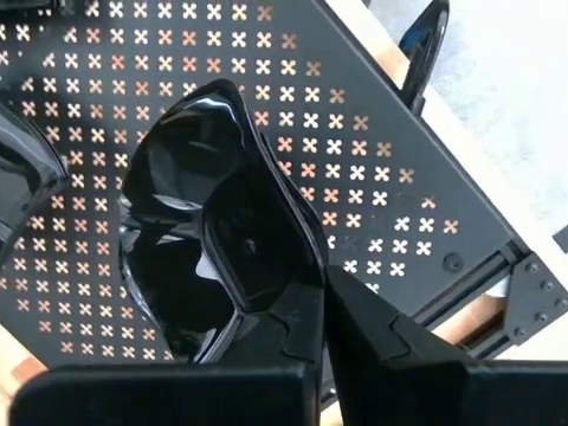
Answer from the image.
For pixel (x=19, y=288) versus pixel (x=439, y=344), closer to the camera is pixel (x=439, y=344).
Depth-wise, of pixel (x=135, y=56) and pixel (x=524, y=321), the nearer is pixel (x=135, y=56).
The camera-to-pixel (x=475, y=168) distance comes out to 31.0 centimetres.
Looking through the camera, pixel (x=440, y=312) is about 32.5 centimetres away.
